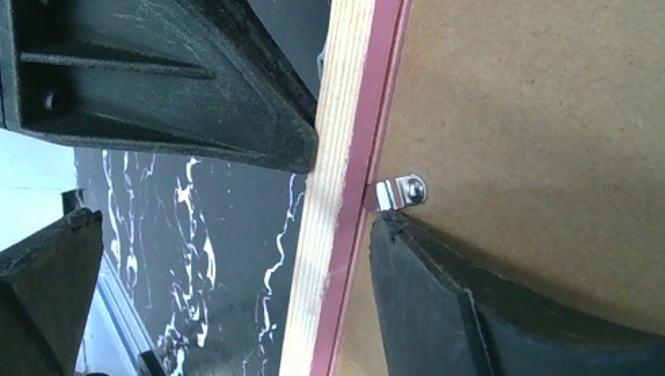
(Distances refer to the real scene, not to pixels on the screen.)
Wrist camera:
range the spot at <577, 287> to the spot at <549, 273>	0.2 inches
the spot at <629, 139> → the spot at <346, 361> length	4.4 inches
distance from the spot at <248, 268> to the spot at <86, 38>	5.3 inches
